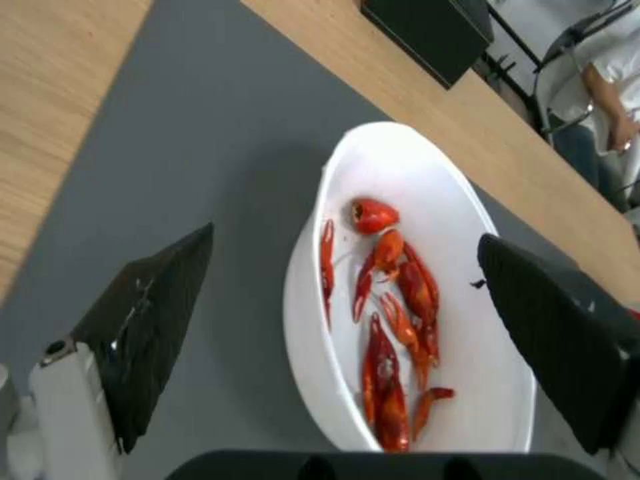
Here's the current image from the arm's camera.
Q: distance between the spot near <393, 321> and the bowl near <470, 347>? A rough figure will do. Tell me briefly.
About 3 inches apart.
Which is further off, the surface at <455, 211> or the surface at <15, 206>? Tell me briefly.
It's the surface at <455, 211>.
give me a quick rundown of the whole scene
A white oval container holding red pieces that look like crayfish parts sits on a dark grey mat on a light wooden table. Two black gripper fingers are on either side of it, and there's a dark box near the table's far edge. Part of a person in light clothing is visible in the top right corner.
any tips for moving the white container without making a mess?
Grip it by the rim and keep it level so the red pieces inside don't slide or spill out.
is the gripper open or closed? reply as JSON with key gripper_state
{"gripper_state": "open"}
Need the farther of the surface at <397, 423> and the bowl near <470, 347> from the camera. Tell me briefly.
The bowl near <470, 347> is further away.
Please determine how far apart the surface at <421, 339> and the surface at <254, 53> are. A rough figure will do. Tell me briefly.
About 12 inches apart.
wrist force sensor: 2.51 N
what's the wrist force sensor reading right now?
The wrist force sensor reads 2.51 N.
